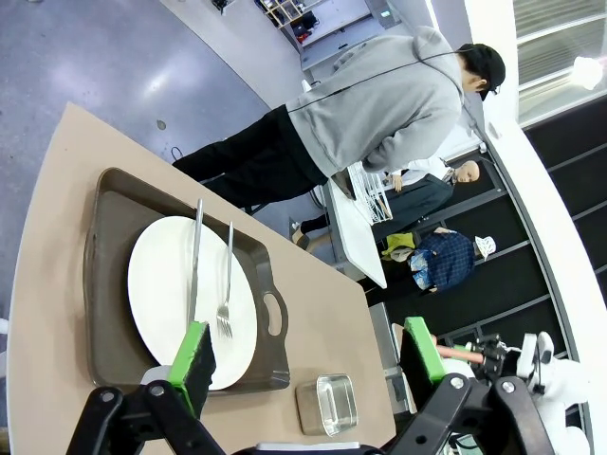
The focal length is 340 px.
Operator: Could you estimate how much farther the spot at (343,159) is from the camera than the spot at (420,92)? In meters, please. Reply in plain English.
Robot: Something like 0.179 m.
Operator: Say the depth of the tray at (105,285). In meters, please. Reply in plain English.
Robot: Around 0.354 m.
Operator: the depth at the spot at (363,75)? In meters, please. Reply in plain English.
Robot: I'd estimate 1.015 m.
